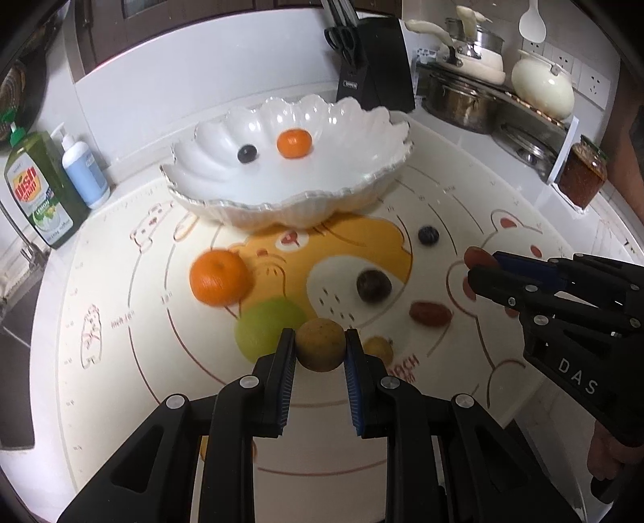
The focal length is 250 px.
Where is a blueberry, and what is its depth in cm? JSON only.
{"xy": [428, 235], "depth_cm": 21.4}
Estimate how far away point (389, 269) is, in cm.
20.8
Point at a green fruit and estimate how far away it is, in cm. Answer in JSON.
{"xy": [266, 326], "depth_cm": 13.8}
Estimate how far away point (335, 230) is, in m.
0.236
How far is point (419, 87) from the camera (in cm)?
46.2
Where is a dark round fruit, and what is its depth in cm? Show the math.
Pixel: (373, 286)
Endpoints: (364, 269), (382, 302)
Size in pixels = sqrt((382 - 364)^2 + (302 - 269)^2) = 38 px
True size: about 2.8 cm
Depth = focal length * true size / size in pixels = 250 * 2.8 / 38 = 18.4 cm
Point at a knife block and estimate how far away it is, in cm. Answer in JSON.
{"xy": [374, 68], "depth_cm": 33.3}
